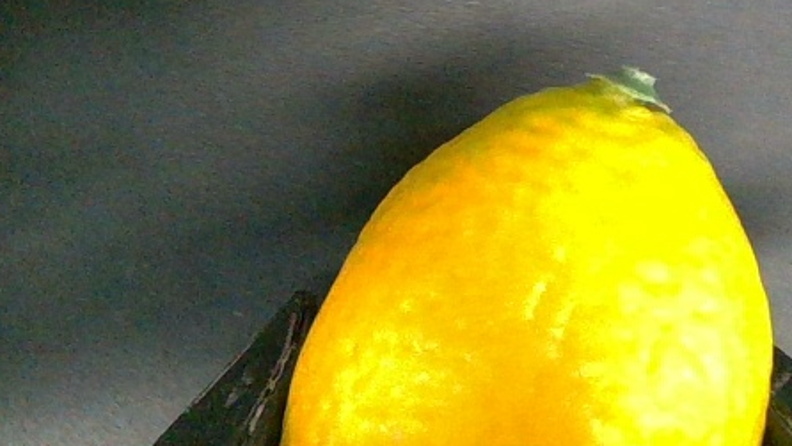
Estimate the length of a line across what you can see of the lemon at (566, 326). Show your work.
Actual size ≈ 4.9 cm
Edge pixels: (313, 326), (771, 326)
Apparent size = 771 - 313 = 458 px
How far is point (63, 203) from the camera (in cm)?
13.7
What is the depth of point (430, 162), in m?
0.079
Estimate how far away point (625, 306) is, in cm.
6.4
